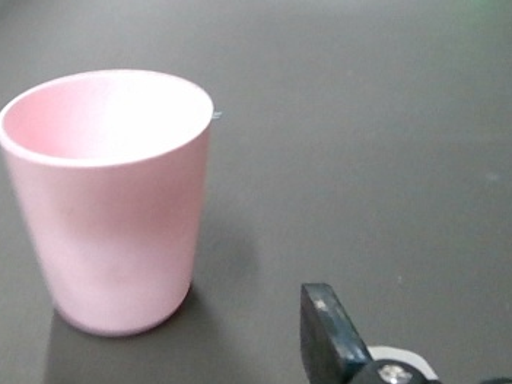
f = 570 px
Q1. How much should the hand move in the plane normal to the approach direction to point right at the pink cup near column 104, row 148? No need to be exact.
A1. Shift 19 mm to the left and 41 mm up.

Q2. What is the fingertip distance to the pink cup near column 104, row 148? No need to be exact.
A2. Looks like 88 mm.

